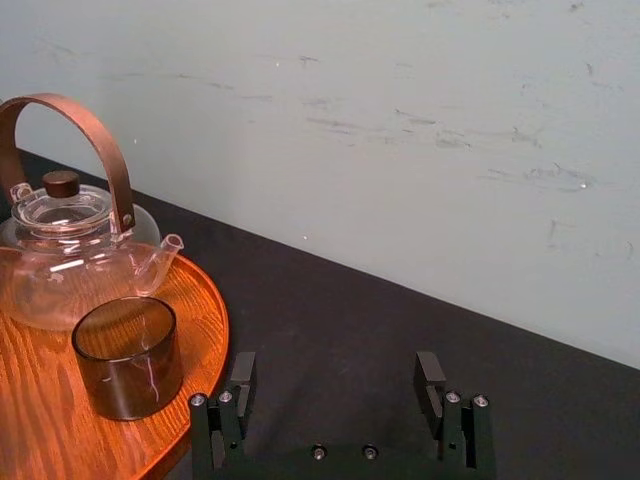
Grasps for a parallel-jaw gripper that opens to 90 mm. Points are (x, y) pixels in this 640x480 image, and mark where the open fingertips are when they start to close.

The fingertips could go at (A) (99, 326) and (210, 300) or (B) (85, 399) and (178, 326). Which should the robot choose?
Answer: B

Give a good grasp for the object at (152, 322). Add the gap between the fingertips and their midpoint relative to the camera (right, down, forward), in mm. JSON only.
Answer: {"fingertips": [[60, 374], [193, 339]], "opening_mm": 87, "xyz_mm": [-137, 79, 281]}

